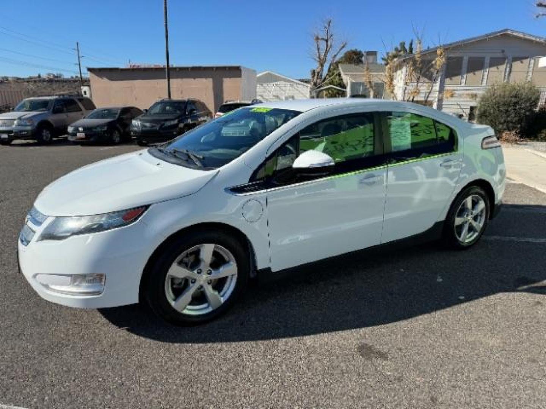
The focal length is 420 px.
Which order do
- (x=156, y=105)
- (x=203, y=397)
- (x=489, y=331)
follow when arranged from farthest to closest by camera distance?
(x=156, y=105)
(x=489, y=331)
(x=203, y=397)

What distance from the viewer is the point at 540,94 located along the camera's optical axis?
16781mm

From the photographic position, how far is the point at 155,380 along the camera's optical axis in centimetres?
248

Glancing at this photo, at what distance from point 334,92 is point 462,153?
4192cm

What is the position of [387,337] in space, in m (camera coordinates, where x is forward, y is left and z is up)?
(2.89, -0.79, -0.92)

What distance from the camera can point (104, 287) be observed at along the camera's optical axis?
8.75 ft

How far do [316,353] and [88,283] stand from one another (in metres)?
1.53

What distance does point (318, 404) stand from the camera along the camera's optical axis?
7.52 feet

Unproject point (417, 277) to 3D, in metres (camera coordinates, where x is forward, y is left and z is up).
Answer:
(3.80, -1.31, -0.66)

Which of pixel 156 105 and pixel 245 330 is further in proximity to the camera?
pixel 156 105

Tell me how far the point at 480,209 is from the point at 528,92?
39.0 feet

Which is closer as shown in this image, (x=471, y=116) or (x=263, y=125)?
(x=263, y=125)

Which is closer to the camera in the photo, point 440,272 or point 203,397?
point 203,397

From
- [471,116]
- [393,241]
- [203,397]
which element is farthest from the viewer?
[471,116]

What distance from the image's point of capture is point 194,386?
243 cm

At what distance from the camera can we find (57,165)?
33.9 ft

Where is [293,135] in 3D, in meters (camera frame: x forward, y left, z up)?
(3.23, -0.16, 0.53)

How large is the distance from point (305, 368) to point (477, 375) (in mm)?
1032

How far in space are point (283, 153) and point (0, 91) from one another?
1359 inches

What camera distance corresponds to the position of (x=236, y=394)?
2.37 meters

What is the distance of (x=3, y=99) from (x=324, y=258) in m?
34.8

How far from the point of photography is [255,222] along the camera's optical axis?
2.99m

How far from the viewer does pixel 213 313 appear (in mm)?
3064
